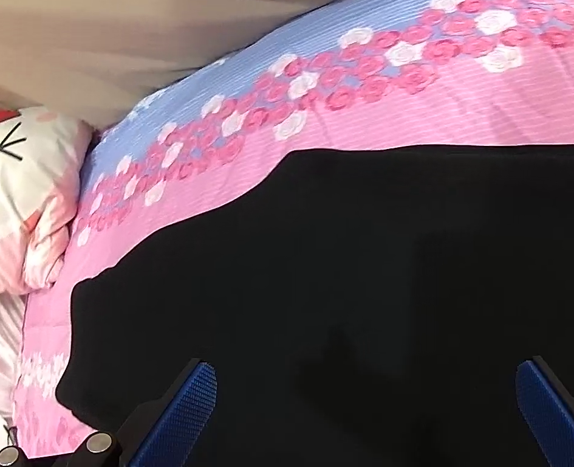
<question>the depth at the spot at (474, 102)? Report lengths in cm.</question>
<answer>24.1cm</answer>
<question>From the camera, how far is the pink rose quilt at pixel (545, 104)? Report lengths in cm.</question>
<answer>20.7cm</answer>
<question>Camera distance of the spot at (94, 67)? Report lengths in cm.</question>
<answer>49.0cm</answer>
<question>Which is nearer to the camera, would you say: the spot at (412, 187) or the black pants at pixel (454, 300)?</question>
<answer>the black pants at pixel (454, 300)</answer>
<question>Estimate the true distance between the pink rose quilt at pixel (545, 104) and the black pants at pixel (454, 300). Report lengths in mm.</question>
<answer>156mm</answer>
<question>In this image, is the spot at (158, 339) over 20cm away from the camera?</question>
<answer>yes</answer>
